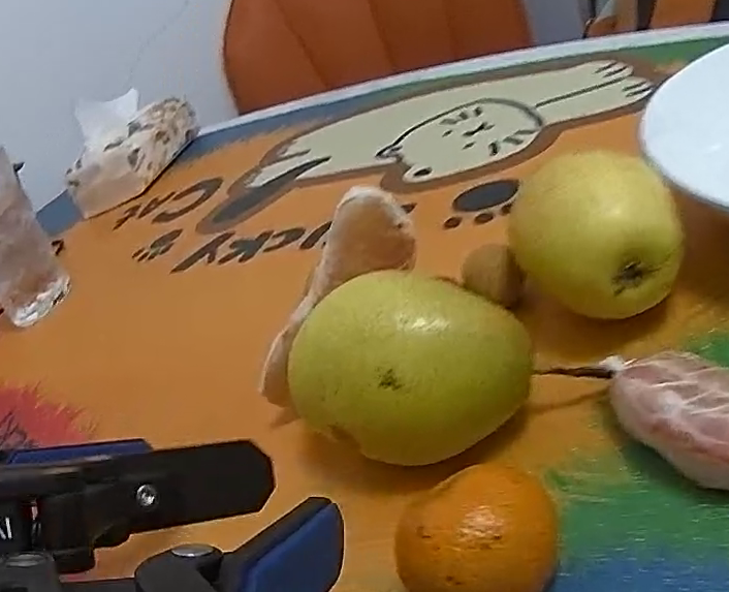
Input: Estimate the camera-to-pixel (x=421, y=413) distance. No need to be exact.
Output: Looks like 0.22 metres.
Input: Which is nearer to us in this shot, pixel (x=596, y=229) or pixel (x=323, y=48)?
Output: The closer one is pixel (x=596, y=229).
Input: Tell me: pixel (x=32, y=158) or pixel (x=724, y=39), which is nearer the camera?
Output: I'd say pixel (x=724, y=39).
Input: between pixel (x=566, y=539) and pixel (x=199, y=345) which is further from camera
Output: That would be pixel (x=199, y=345).
